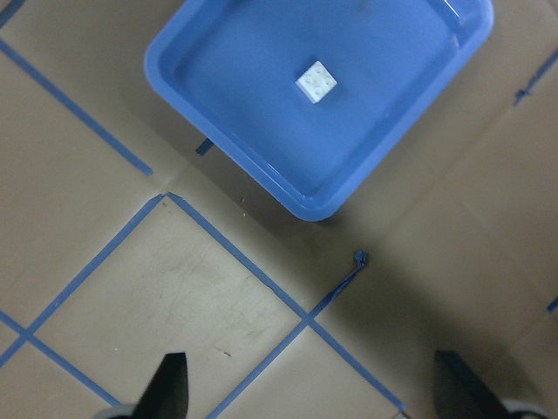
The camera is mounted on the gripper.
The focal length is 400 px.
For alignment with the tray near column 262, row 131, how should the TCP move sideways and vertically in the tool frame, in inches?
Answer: 1.4 inches to the left, then 4.5 inches up
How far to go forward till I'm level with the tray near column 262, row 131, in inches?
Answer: 13.0 inches
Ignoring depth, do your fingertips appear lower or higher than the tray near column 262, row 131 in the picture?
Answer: lower
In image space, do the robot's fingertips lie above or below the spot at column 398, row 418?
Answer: above
